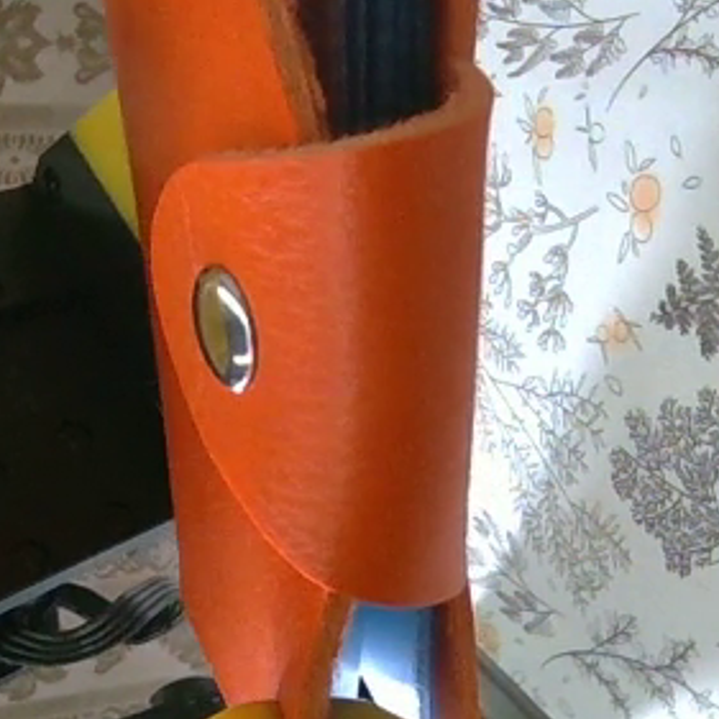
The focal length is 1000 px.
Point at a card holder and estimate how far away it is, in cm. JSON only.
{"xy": [308, 275], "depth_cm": 6.9}
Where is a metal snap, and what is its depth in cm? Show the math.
Location: (223, 328)
Endpoints: (212, 267), (237, 392)
Size in the image = √((237 - 212)² + (392 - 267)²) = 127 px
Physical size ≈ 1.0 cm
Depth = focal length × physical size / size in the image = 1000 × 1.0 / 127 = 7.9 cm
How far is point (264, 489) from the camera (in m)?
0.081
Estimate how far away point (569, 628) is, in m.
0.354
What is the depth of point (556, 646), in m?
0.364
